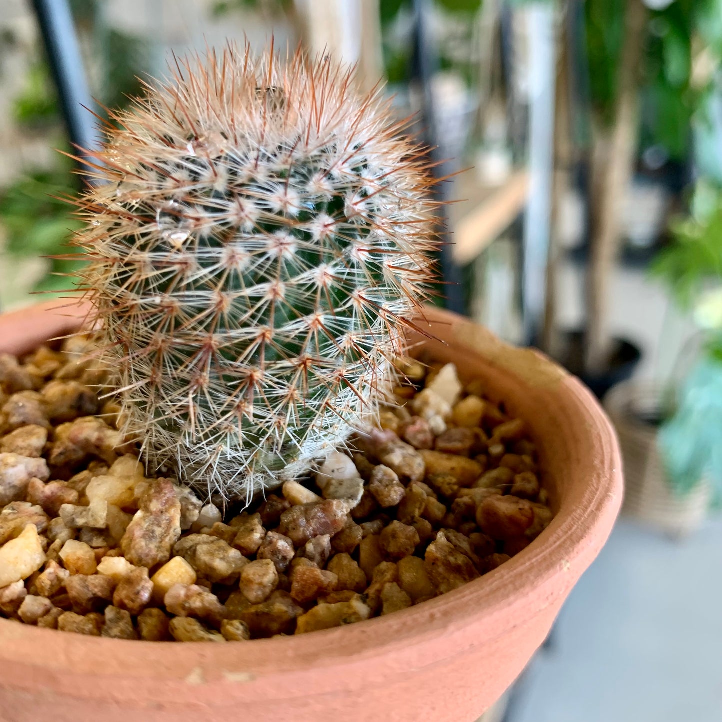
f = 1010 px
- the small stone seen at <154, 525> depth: 15.4 centimeters
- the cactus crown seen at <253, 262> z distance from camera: 14.2 centimeters
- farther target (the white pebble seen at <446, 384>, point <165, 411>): The white pebble seen at <446, 384>
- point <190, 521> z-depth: 16.1 centimeters
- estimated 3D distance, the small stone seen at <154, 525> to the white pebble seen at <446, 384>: 6.4 centimeters
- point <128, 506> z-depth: 16.2 centimeters
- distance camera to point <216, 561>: 15.1 centimeters
